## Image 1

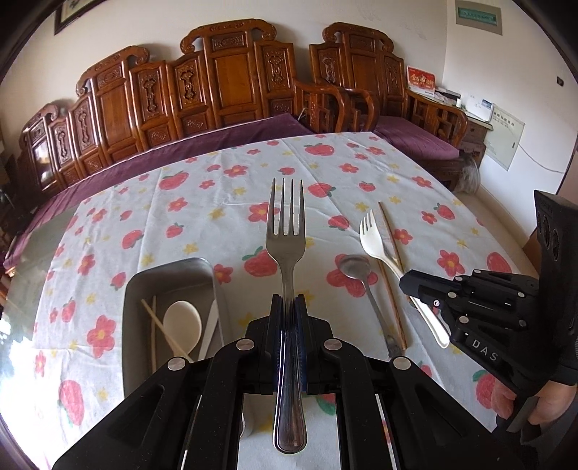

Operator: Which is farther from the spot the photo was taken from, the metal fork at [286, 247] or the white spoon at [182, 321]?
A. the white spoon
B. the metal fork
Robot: A
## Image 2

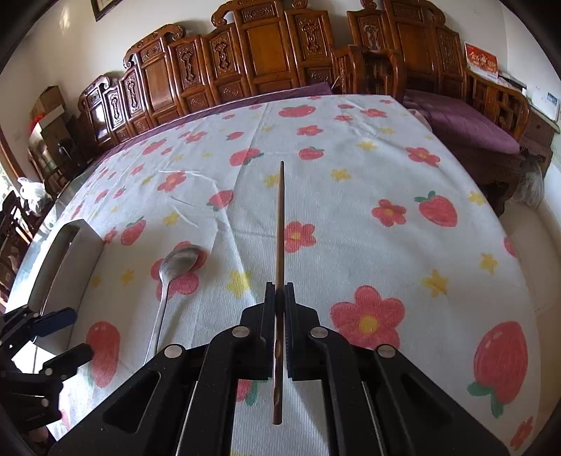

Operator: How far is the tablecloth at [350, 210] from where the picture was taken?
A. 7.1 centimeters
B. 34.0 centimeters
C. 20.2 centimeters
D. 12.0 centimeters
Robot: C
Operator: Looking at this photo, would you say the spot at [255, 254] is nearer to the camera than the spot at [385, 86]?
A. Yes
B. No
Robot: A
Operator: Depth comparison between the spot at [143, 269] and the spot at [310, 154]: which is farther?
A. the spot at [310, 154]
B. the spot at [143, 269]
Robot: A
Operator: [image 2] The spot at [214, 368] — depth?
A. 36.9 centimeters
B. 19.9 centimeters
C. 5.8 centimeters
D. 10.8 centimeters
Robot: C
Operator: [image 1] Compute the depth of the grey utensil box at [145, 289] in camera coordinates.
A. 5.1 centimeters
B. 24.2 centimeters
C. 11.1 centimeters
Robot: B
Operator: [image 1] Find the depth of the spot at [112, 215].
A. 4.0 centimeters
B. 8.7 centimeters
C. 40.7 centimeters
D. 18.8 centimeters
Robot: C
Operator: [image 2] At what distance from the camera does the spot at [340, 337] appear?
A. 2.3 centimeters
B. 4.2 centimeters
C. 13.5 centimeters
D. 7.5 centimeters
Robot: D
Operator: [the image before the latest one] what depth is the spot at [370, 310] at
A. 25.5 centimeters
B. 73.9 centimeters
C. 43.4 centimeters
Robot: A
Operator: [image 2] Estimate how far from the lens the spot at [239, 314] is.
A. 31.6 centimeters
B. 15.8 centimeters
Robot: B
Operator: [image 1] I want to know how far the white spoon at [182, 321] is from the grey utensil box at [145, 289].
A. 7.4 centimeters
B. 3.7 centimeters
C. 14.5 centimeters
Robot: A
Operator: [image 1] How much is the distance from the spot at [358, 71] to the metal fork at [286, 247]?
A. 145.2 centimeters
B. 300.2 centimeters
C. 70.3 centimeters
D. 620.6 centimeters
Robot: A
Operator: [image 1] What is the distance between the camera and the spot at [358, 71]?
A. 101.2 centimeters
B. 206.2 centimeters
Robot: A
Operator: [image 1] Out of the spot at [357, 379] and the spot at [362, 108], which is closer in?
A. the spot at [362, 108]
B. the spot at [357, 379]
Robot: B
